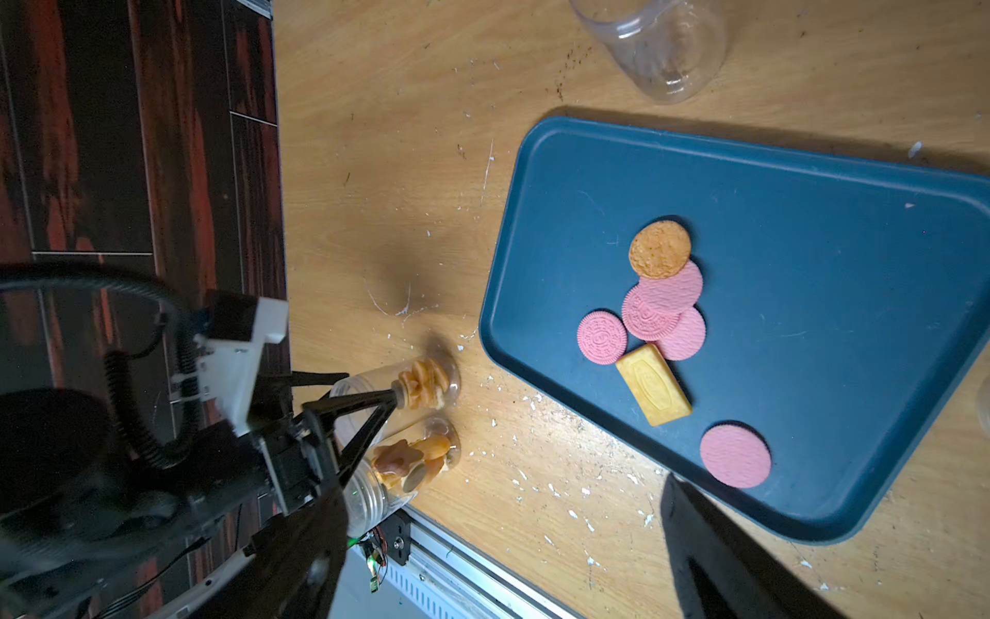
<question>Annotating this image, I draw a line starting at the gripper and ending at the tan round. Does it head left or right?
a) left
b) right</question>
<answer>b</answer>
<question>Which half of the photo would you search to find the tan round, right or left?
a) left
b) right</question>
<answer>b</answer>
